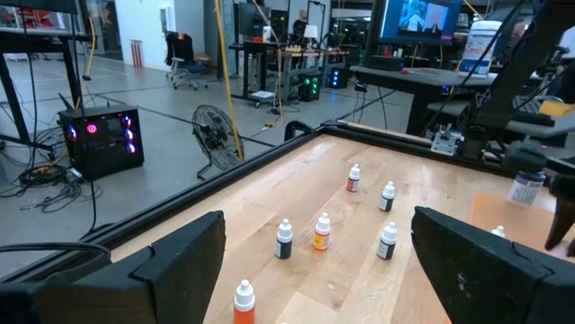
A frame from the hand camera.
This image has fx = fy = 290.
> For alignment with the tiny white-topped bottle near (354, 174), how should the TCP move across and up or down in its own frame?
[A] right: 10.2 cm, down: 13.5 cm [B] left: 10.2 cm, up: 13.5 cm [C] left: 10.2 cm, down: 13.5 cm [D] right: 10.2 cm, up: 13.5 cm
[A]
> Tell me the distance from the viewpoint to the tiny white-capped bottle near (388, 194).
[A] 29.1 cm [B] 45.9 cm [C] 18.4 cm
[B]
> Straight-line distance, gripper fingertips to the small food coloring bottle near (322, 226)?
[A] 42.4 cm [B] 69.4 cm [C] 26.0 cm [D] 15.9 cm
[C]
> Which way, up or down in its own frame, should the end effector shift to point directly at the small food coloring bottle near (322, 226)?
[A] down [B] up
[A]
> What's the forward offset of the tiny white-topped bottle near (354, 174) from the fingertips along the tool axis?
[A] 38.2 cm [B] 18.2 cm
[A]
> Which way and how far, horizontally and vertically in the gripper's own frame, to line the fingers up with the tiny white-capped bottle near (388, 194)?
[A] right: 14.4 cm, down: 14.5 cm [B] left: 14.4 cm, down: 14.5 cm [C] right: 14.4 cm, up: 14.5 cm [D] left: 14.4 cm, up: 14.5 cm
[A]
